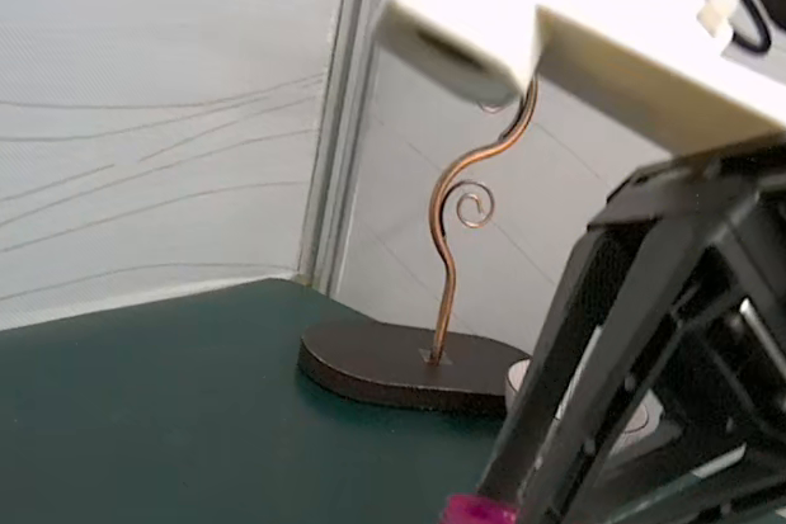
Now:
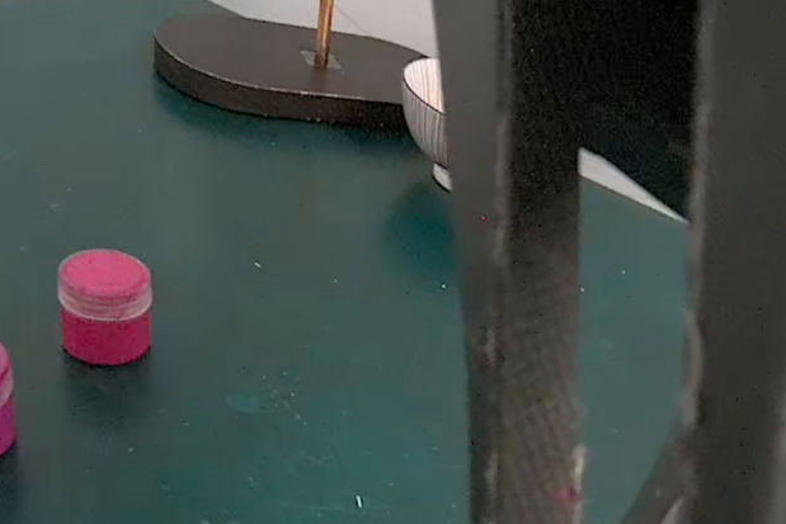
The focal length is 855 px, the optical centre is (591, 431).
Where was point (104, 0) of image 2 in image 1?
[259, 306]
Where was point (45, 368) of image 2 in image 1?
out of view
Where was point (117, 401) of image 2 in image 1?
out of view
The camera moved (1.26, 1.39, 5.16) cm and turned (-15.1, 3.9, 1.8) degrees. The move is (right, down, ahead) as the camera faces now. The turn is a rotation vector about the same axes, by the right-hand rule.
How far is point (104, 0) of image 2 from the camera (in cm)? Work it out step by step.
Match in image 1: (259, 306)
Lens distortion: small, but non-square pixels can throw off triangulation
Depth ≈ 62.7 cm
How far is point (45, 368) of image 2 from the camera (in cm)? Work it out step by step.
Match in image 1: out of view, so can't triangulate
Depth ≈ 34.6 cm
